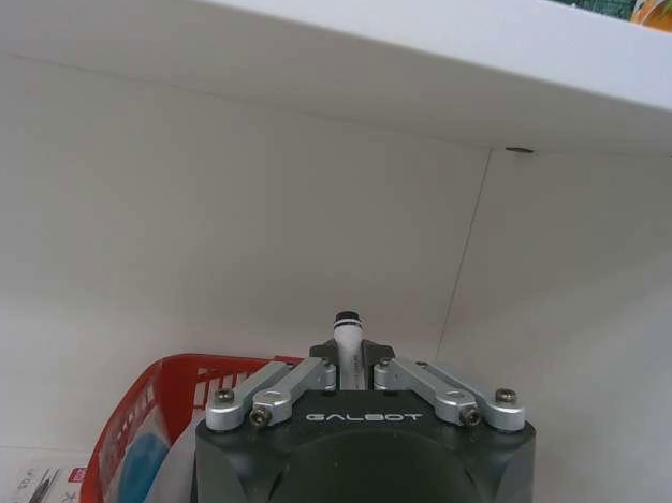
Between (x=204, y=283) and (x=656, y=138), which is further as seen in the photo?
(x=204, y=283)

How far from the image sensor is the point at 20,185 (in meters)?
0.311

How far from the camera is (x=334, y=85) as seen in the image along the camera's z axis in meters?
0.175

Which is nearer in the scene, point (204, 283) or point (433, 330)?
point (204, 283)

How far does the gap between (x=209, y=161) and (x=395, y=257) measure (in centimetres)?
17.4

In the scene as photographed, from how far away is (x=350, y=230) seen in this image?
0.357 meters

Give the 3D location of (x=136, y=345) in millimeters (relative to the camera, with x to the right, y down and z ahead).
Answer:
(-171, 81, 355)

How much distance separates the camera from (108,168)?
1.040 ft

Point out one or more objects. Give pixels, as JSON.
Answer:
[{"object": "white marker pen", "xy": [347, 341]}]

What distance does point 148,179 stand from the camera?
0.323 metres

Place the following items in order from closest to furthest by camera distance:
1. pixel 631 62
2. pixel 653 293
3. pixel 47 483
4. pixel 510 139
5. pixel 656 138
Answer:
pixel 631 62 → pixel 656 138 → pixel 653 293 → pixel 510 139 → pixel 47 483

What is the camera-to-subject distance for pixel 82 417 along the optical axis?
0.364 metres

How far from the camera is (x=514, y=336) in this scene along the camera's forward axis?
288mm

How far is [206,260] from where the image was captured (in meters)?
0.346

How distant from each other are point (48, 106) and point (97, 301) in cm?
15.3

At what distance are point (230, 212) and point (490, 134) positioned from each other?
0.201m

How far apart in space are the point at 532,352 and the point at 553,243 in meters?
0.070

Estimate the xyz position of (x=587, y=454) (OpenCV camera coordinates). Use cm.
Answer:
(13.0, 10.5, 21.5)
